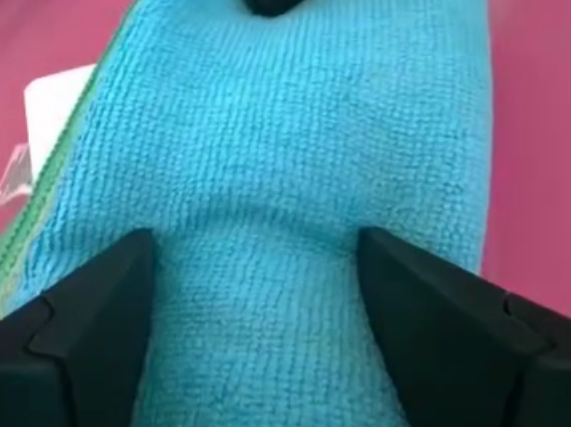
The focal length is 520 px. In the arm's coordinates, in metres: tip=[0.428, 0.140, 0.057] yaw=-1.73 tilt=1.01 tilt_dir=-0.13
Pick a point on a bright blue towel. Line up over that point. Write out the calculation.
Bright blue towel: pixel (303, 128)
Going straight down, the gripper lands at: (259, 255)
Offset right in the picture ≈ 0.012 m
Offset up in the picture ≈ 0.026 m
Picture right, in the arm's axes = (cos(yaw), sin(yaw)) = (cos(-1.73), sin(-1.73)) = (-0.159, -0.987)
Picture up, in the arm's axes = (-sin(yaw), cos(yaw)) = (0.987, -0.159)
Move = offset right · picture right + offset up · picture up = 0.012 · (-0.159, -0.987) + 0.026 · (0.987, -0.159) = (0.024, -0.016) m
New position = tip + move = (0.428, 0.140) + (0.024, -0.016) = (0.452, 0.124) m
Distance to move = √(0.024² + (-0.016)²) = 0.029 m
Already lined up (within 0.02 m)? 0.029 ≥ 0.02, so no
